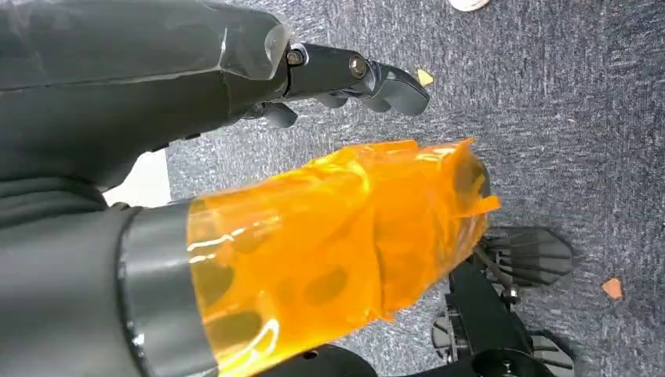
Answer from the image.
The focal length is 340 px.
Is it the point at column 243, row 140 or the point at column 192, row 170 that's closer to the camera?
Comparing how far the point at column 243, row 140 and the point at column 192, row 170 are from the camera, the nearer is the point at column 243, row 140.

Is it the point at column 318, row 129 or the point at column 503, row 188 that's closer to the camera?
Comparing how far the point at column 318, row 129 and the point at column 503, row 188 are from the camera, the nearer is the point at column 503, row 188.

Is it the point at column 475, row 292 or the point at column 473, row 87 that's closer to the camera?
Comparing how far the point at column 475, row 292 and the point at column 473, row 87 are from the camera, the nearer is the point at column 475, row 292.

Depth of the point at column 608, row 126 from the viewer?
The point at column 608, row 126 appears at a camera distance of 498 millimetres.

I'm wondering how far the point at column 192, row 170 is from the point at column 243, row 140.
Going straight from the point at column 243, row 140 to the point at column 192, row 170 covers 296 millimetres.

